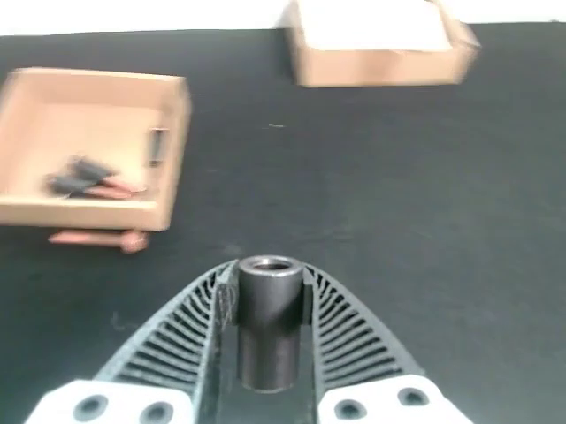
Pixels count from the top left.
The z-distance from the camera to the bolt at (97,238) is 0.34m.
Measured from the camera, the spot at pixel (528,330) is 0.32m away.
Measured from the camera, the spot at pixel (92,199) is 0.35m away.
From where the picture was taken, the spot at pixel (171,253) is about 0.34m away.
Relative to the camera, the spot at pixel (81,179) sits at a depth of 0.35m.
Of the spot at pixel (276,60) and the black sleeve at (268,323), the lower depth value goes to the black sleeve at (268,323).
